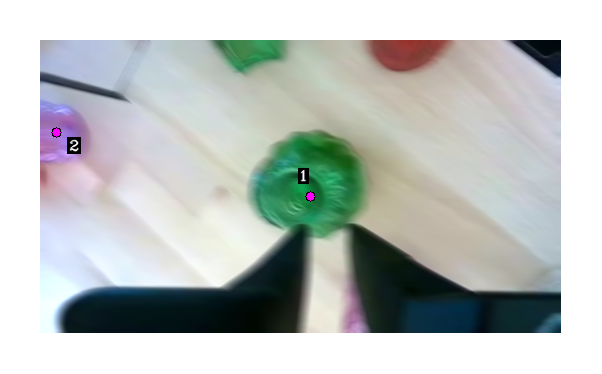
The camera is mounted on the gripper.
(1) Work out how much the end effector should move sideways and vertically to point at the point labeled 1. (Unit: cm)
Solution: 0.6 cm to the left; 0.7 cm up.
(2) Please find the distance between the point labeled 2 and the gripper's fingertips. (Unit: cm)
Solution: 31.7 cm.
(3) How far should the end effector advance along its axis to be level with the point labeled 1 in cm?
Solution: 2.6 cm.
